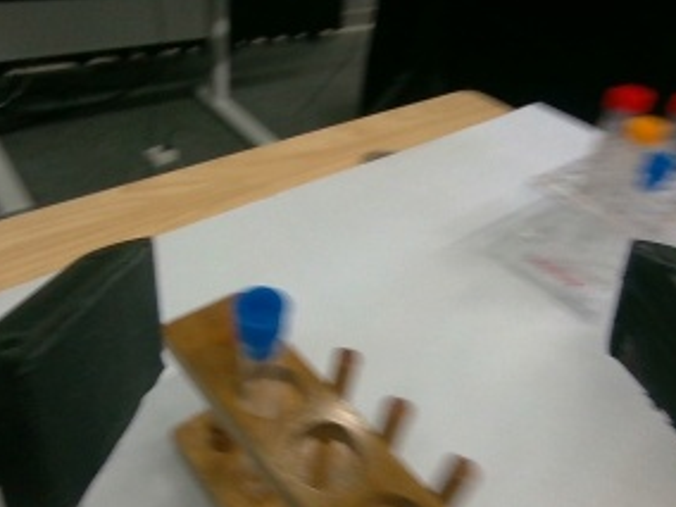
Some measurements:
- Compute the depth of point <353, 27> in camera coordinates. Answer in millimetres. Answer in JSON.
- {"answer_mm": 2747}
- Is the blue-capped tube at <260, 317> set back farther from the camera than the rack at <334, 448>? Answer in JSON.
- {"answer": false}
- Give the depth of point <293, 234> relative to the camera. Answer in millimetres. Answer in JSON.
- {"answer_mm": 378}
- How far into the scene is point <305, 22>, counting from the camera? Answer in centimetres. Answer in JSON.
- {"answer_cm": 246.2}
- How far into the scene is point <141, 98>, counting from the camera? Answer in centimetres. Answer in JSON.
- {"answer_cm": 182.4}
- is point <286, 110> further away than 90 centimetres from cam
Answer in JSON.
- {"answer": true}
